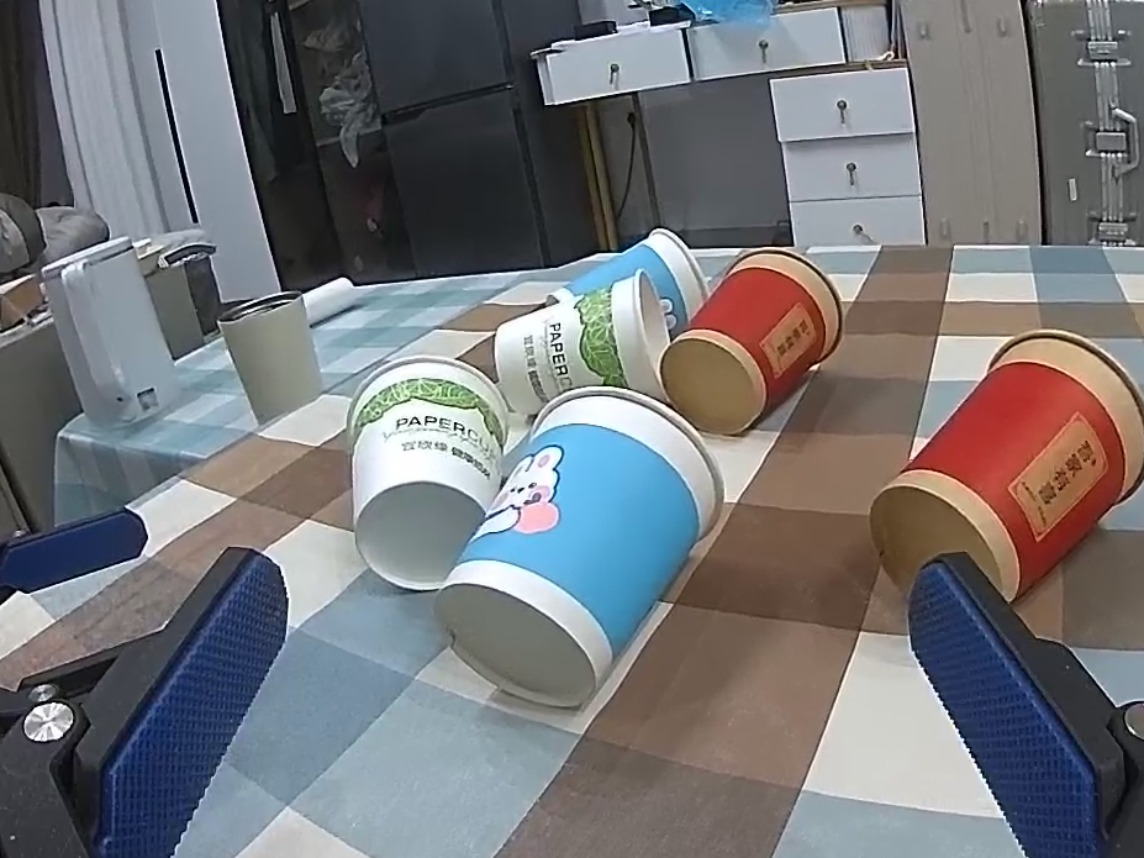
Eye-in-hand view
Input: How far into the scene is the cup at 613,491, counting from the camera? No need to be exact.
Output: 22cm
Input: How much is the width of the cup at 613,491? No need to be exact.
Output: 6cm
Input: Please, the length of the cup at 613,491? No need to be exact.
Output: 10cm
